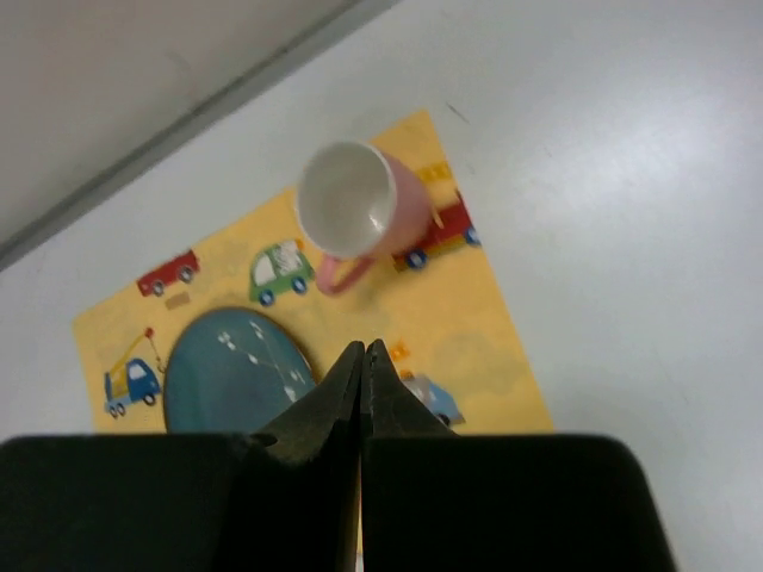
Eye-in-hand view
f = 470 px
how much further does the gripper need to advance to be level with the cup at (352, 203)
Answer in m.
0.20m
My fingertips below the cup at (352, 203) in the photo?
yes
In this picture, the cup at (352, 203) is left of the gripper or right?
left
